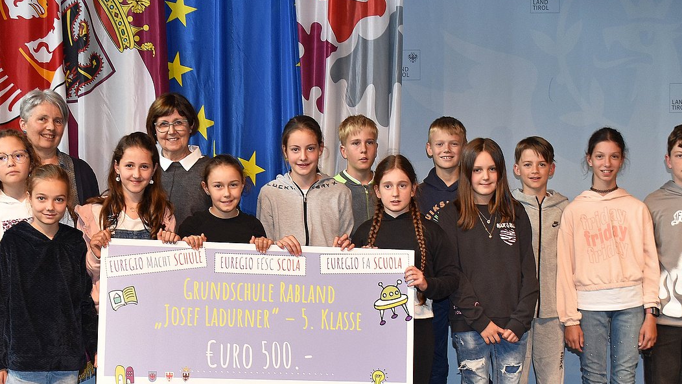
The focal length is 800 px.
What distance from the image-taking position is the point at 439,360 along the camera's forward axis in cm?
395

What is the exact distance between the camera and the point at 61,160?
3.62 meters

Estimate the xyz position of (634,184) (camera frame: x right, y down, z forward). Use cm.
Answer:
(178, -4, 503)

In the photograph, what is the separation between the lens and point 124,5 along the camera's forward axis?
4066 millimetres

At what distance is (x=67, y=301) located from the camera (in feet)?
10.1

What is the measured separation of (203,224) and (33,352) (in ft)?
2.81

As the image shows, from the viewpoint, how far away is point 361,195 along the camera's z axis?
3.79 metres

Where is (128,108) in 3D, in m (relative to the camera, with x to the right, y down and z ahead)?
(-1.10, -0.43, 4.09)

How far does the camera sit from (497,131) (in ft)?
16.1

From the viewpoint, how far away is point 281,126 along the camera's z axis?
167 inches

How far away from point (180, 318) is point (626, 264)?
2036mm

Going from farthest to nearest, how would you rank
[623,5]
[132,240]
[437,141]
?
[623,5]
[437,141]
[132,240]

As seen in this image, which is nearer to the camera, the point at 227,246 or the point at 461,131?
the point at 227,246

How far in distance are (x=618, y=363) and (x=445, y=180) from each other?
1.17 m

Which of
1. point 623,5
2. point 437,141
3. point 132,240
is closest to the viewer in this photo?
point 132,240

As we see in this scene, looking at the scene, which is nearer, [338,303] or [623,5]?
[338,303]

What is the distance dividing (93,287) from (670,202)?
270 centimetres

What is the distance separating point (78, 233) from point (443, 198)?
1.71 meters

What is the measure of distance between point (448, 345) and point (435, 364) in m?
0.89

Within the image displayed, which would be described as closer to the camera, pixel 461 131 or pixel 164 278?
pixel 164 278

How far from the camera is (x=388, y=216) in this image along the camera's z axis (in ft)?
11.5

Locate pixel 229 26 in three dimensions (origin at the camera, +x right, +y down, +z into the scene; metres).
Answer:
(-0.59, -0.87, 4.23)

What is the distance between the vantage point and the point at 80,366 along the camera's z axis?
10.1 feet
